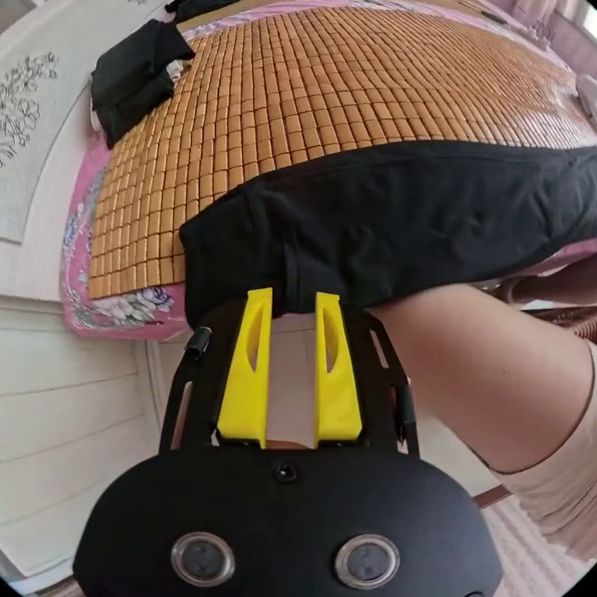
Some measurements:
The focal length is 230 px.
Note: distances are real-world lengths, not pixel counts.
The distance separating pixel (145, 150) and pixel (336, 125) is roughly 16.1 inches.
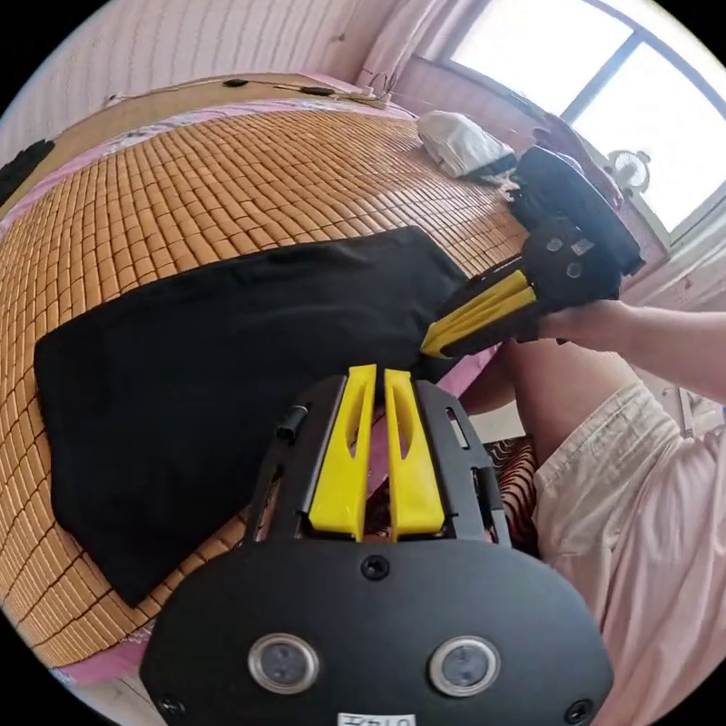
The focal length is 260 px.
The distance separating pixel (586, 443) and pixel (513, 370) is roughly 9.0 inches.
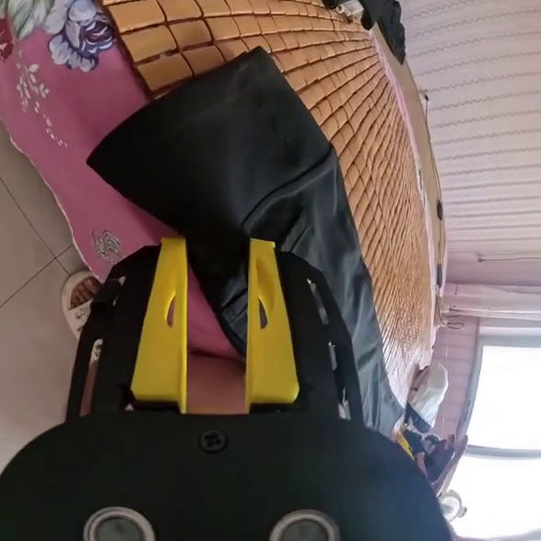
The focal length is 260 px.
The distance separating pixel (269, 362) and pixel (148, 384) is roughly 1.3 inches.
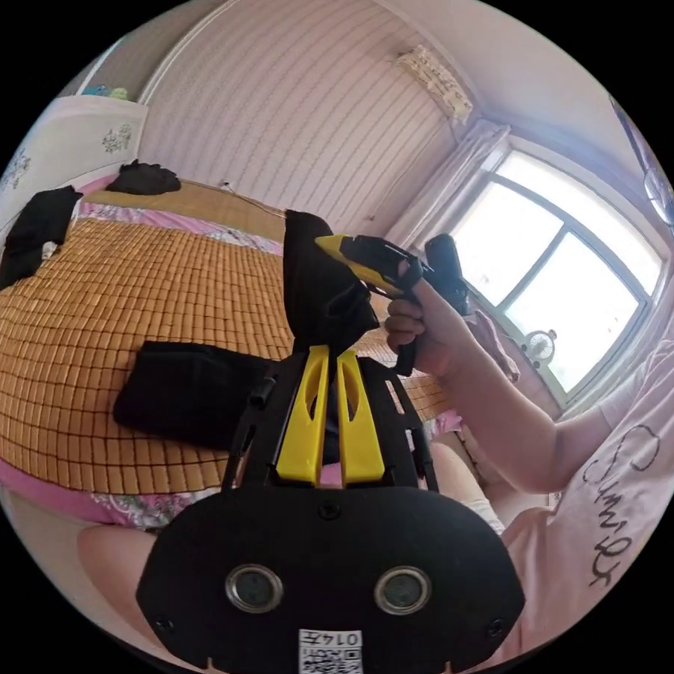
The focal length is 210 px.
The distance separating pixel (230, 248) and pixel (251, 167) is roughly 45.7 inches.
